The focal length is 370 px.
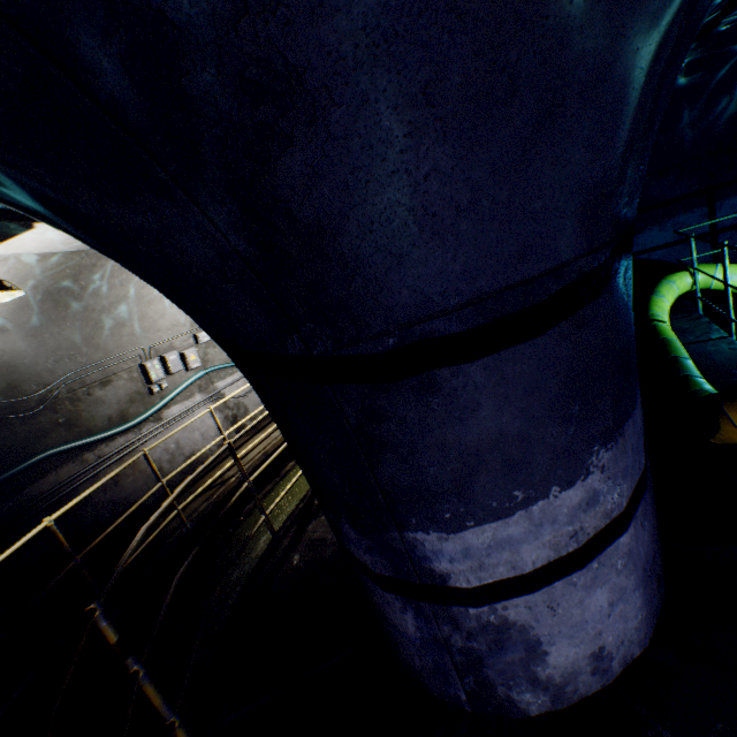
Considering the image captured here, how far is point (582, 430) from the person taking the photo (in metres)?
1.61

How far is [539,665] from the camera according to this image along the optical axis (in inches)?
73.4

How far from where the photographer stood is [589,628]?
1859 mm

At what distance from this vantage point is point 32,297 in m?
4.52

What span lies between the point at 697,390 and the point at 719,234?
598 centimetres

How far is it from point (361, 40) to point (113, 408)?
22.1ft

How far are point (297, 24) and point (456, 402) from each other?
1169 millimetres

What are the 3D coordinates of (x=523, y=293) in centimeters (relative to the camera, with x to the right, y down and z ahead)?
(55, -27, 130)

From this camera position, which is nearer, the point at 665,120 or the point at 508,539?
the point at 508,539

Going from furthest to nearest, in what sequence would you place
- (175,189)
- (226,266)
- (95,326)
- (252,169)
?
1. (95,326)
2. (226,266)
3. (175,189)
4. (252,169)

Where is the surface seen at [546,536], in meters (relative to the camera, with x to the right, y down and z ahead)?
(0.81, 0.76, 1.67)

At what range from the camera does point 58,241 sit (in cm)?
374

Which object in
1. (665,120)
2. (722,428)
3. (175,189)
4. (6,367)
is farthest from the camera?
(665,120)

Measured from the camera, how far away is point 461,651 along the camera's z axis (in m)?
1.91

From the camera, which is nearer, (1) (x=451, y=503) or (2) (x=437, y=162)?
(2) (x=437, y=162)

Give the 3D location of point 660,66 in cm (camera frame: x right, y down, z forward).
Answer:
(95, -99, 120)

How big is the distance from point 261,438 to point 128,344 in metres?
2.72

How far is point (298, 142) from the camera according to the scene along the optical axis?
910mm

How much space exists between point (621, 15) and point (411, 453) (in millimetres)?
1468

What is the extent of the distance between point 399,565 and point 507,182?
1727 millimetres

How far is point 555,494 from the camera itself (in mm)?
1629

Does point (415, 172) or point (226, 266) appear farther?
point (226, 266)

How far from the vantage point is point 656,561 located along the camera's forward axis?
2.17 metres
